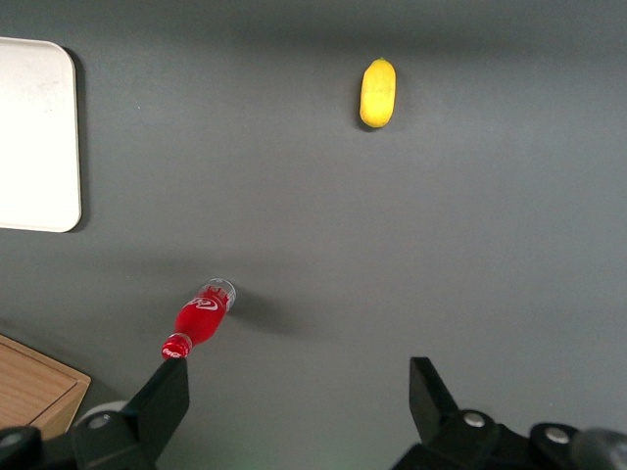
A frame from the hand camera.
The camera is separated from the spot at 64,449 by 10 centimetres.
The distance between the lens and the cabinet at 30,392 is 55 centimetres.
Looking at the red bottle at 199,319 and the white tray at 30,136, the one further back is the white tray.
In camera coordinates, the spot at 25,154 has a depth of 55 centimetres.
